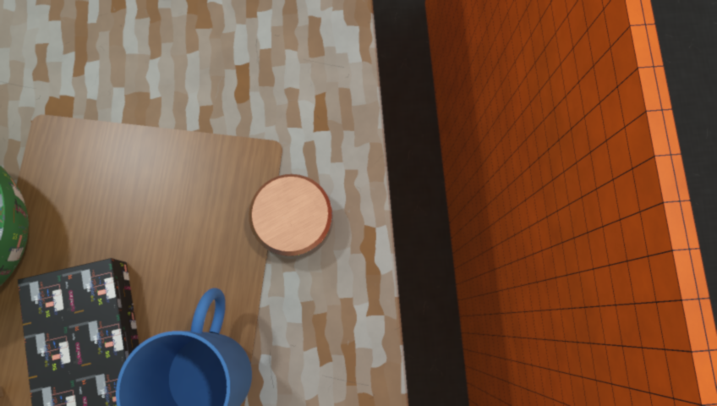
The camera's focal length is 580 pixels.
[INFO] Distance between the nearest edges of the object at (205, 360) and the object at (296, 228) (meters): 0.061
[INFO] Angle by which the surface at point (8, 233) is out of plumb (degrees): 2
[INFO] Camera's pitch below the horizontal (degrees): 78
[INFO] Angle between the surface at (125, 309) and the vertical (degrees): 0
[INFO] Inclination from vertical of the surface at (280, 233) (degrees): 90
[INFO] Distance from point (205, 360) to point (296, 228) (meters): 0.163
